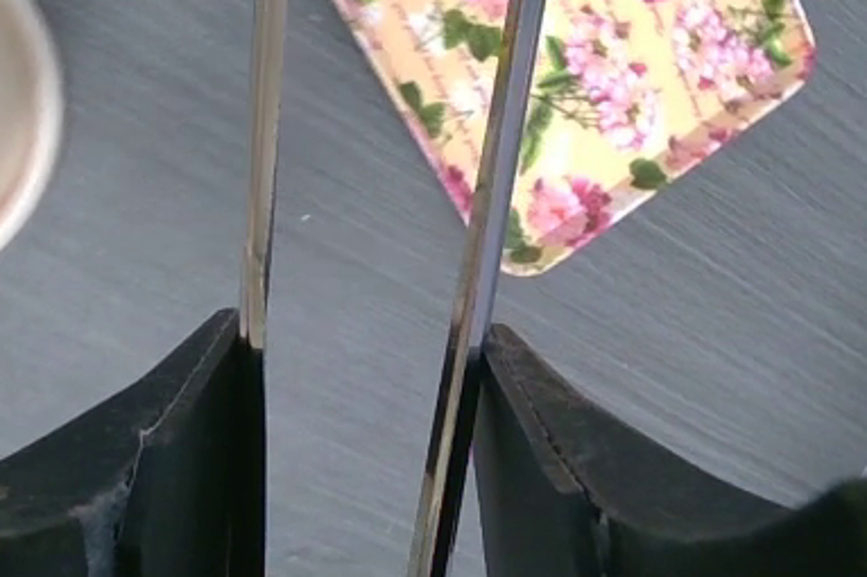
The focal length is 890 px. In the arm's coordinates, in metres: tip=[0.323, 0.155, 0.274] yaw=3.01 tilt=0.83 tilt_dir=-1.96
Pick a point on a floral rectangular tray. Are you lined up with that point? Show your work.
Floral rectangular tray: at (677, 37)
Going straight down, the gripper lands at: (212, 224)
Gap right in the image ≈ 0.234 m
Gap up in the image ≈ 0.093 m
Image right, in the arm's axes = (cos(yaw), sin(yaw)) = (cos(3.01), sin(3.01)) = (-0.991, 0.131)
Image up, in the arm's axes = (-sin(yaw), cos(yaw)) = (-0.131, -0.991)
Move = gap right × image right + gap up × image up = 0.234 × (-0.991, 0.131) + 0.093 × (-0.131, -0.991) = (-0.244, -0.062) m
New position = tip + move = (0.323, 0.155) + (-0.244, -0.062) = (0.079, 0.093) m
Distance to move = √((-0.244)² + (-0.062)²) = 0.252 m
Lined up (within 0.02 m)? 0.252 ≥ 0.02, so no
